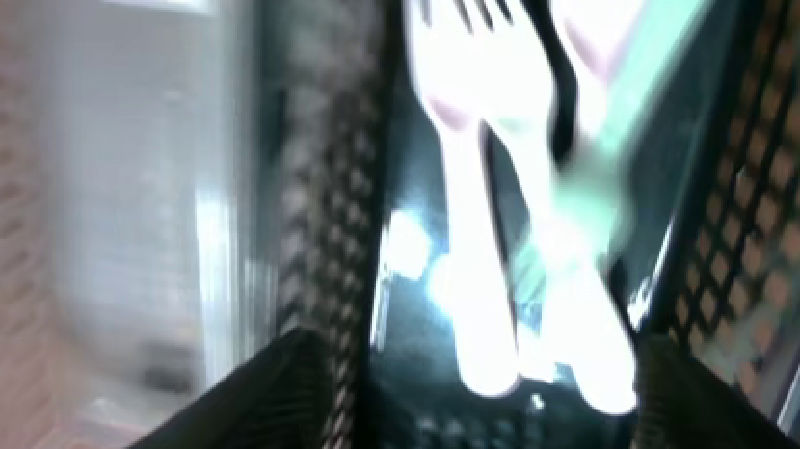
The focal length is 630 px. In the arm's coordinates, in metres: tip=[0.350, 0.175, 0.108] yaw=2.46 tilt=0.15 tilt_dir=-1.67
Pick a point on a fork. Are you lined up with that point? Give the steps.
Fork: at (442, 47)
Where the gripper would land: (508, 158)
Error right in the picture ≈ -0.021 m
Error up in the picture ≈ 0.035 m
Picture right, in the arm's axes = (cos(yaw), sin(yaw)) = (cos(2.46), sin(2.46)) = (-0.777, 0.630)
Picture up, in the arm's axes = (-sin(yaw), cos(yaw)) = (-0.630, -0.777)
Move = error right × picture right + error up × picture up = -0.021 × (-0.777, 0.630) + 0.035 × (-0.630, -0.777) = (-0.006, -0.040) m
Target = tip + move = (0.350, 0.175) + (-0.006, -0.040) = (0.344, 0.135) m
Length of the move = √((-0.006)² + (-0.040)²) = 0.040 m
Lined up (within 0.02 m)? 0.040 ≥ 0.02, so no
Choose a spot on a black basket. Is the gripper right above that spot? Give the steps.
Black basket: at (777, 89)
Where the gripper would land: (508, 158)
Error right in the picture ≈ 0.070 m
Error up in the picture ≈ 0.030 m
Picture right, in the arm's axes = (cos(yaw), sin(yaw)) = (cos(2.46), sin(2.46)) = (-0.777, 0.630)
Picture up, in the arm's axes = (-sin(yaw), cos(yaw)) = (-0.630, -0.777)
Move = error right × picture right + error up × picture up = 0.070 × (-0.777, 0.630) + 0.030 × (-0.630, -0.777) = (-0.073, 0.021) m
Target = tip + move = (0.350, 0.175) + (-0.073, 0.021) = (0.277, 0.196) m
Length of the move = √((-0.073)² + 0.021²) = 0.076 m
Lined up (within 0.02 m)? 0.076 ≥ 0.02, so no
